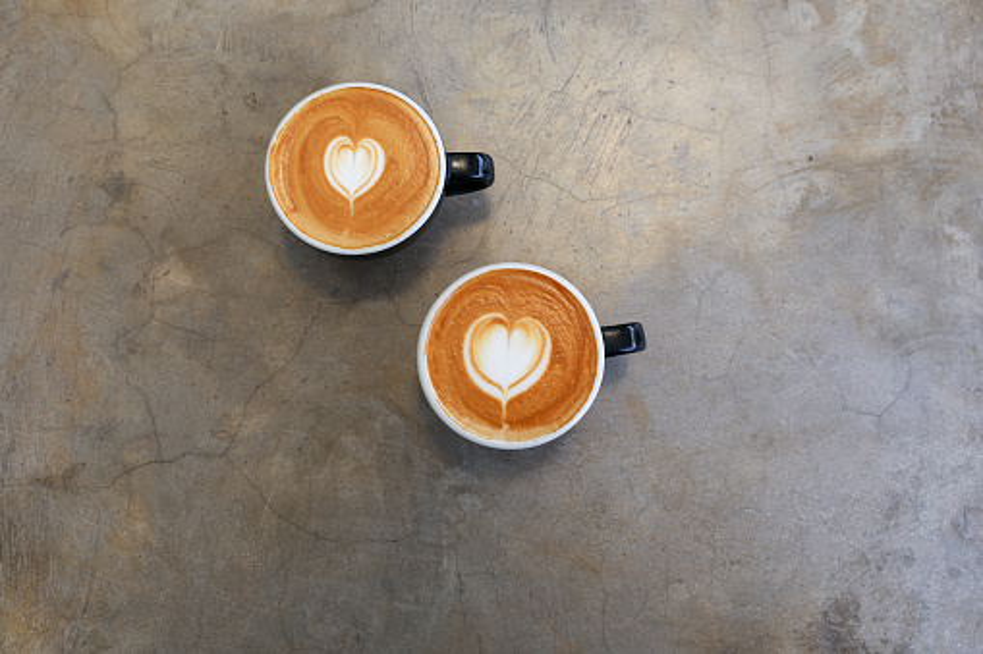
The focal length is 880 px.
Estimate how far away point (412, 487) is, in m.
0.50
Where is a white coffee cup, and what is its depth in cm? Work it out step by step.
Location: (601, 342)
Edges: (420, 379), (644, 334)
Span in the image = √((644 - 420)² + (379 - 334)²) = 228 px
True span ≈ 12.0 cm
Depth = focal length × true span / span in the image = 880 × 12.0 / 228 = 46.3 cm
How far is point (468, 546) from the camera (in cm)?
49.5
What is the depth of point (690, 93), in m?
0.53
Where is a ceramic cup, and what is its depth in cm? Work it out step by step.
Location: (516, 355)
Edges: (418, 369), (644, 334)
Span in the image = √((644 - 418)² + (369 - 334)²) = 229 px
True span ≈ 11.9 cm
Depth = focal length × true span / span in the image = 880 × 11.9 / 229 = 45.7 cm
